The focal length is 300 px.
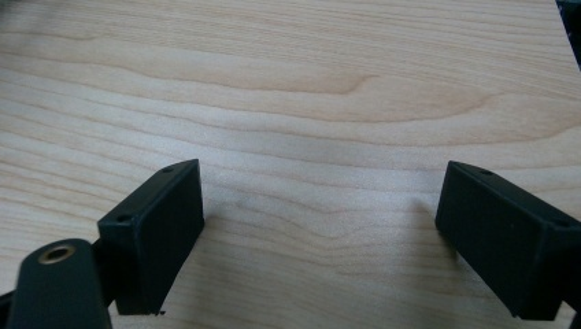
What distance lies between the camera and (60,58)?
6.35 inches

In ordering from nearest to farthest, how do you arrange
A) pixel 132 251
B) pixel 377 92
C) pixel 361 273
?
pixel 132 251
pixel 361 273
pixel 377 92

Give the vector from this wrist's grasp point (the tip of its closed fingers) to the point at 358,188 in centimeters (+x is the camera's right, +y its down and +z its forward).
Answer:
(2.0, 0.4, 1.4)

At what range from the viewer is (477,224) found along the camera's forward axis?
0.081m

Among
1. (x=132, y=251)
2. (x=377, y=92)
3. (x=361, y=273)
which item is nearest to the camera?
(x=132, y=251)

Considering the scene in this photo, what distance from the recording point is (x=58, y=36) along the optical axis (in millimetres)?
168

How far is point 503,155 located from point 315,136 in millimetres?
83

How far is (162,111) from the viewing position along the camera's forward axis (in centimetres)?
14.5

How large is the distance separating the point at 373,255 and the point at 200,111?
0.101 m

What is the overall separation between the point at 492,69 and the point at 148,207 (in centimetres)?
16.6

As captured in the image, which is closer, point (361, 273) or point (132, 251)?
point (132, 251)

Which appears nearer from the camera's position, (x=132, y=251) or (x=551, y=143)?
(x=132, y=251)

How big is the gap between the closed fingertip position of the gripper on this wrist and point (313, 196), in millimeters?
15

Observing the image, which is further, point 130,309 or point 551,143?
point 551,143

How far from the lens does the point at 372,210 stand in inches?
4.84

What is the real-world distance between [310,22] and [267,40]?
2.7cm

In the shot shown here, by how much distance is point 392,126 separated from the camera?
5.41 inches

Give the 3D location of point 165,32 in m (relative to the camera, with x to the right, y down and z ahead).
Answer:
(-0.070, -0.074, 0.167)

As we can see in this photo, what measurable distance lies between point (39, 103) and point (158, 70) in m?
0.061

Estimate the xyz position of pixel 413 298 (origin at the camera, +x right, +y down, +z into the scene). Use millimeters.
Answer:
(46, 50, 110)

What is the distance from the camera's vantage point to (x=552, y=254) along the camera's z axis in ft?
0.210

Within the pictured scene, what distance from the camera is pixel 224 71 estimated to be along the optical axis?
0.503ft

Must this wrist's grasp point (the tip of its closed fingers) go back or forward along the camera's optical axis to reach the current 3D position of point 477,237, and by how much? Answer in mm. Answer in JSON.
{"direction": "back", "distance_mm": 31}

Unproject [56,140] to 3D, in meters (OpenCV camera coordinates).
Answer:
(-0.111, -0.011, 0.140)

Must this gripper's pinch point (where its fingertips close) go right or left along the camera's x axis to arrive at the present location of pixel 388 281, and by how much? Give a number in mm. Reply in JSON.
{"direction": "right", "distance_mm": 28}

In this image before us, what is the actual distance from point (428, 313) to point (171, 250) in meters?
0.092

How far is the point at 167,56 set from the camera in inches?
6.25
